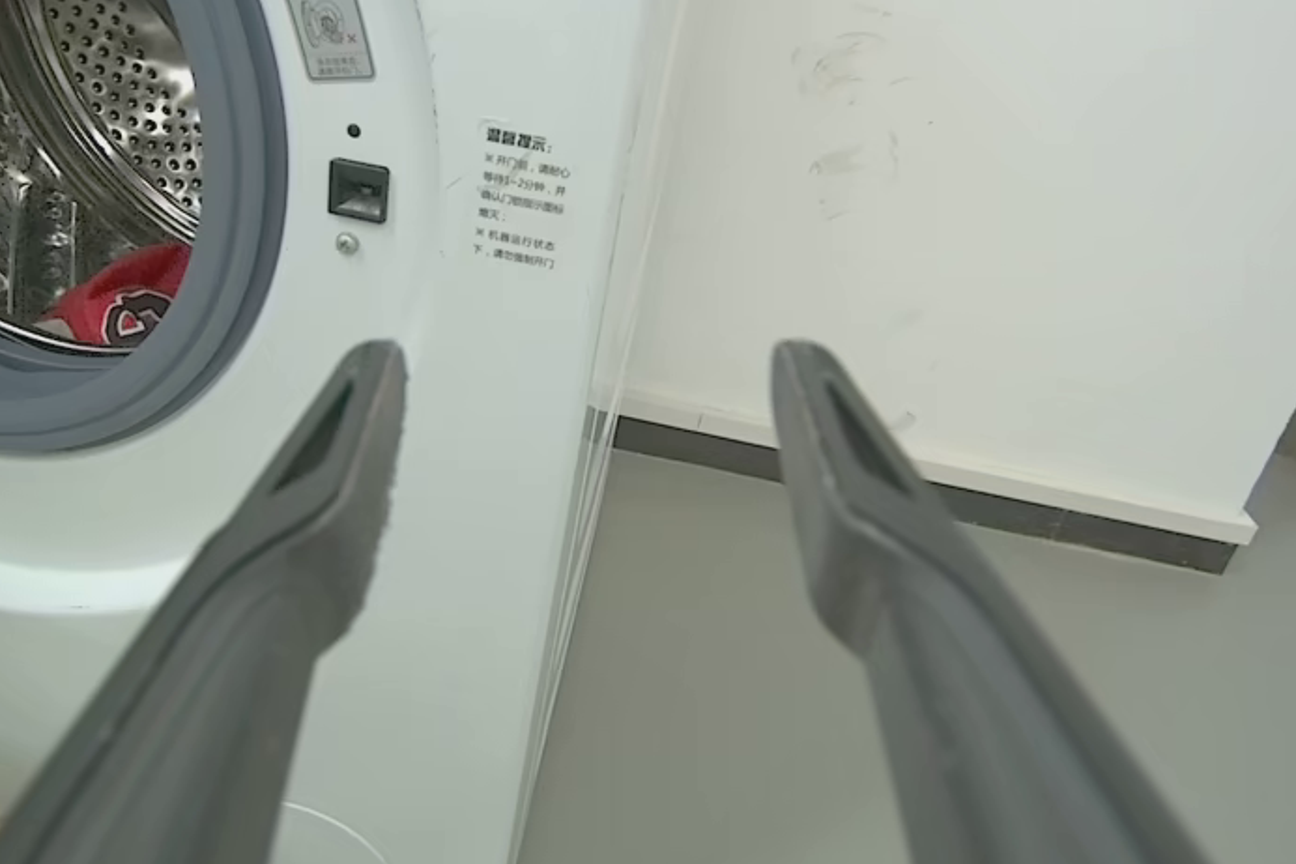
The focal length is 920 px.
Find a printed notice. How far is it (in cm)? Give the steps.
Position in the image: (524, 178)
Edge pixels: (515, 265), (530, 131)
Apparent size = sqrt((530 - 515)^2 + (265 - 131)^2) = 135 px
Real size: about 4.7 cm
Depth = focal length * real size / apparent size = 920 * 4.7 / 135 = 32.0 cm
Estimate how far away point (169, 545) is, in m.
0.442
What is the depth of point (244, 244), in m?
0.360
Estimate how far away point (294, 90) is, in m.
0.332
